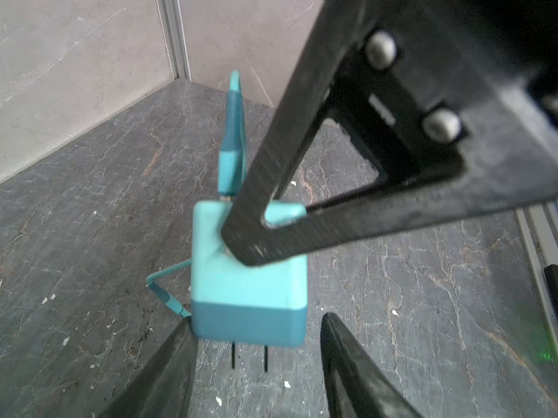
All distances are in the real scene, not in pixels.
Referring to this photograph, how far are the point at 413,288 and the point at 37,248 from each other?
45.4 centimetres

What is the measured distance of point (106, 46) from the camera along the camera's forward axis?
0.406m

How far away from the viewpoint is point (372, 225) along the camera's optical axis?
0.207 ft

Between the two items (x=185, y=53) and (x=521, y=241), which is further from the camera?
(x=185, y=53)

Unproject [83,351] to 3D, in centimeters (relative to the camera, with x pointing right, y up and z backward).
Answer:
(-18.6, -12.6, -21.4)

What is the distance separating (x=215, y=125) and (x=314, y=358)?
0.392 meters

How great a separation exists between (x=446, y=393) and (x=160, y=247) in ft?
1.068

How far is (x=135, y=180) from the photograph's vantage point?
344mm

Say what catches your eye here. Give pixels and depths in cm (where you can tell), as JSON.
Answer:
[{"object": "teal plug", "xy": [248, 275], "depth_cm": 7.9}, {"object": "prongs", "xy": [265, 358]}]

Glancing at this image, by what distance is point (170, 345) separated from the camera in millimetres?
78

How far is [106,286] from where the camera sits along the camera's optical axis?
9.85 inches

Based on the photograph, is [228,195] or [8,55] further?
[8,55]

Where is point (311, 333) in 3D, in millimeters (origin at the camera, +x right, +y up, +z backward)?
(32, -119, -252)

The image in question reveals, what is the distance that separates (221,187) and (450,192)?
0.065m

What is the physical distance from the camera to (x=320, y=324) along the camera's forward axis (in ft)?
0.846

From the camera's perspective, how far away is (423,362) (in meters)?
0.251

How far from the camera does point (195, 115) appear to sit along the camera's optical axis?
0.464m

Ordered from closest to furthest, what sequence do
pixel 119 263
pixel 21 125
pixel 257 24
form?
1. pixel 119 263
2. pixel 21 125
3. pixel 257 24
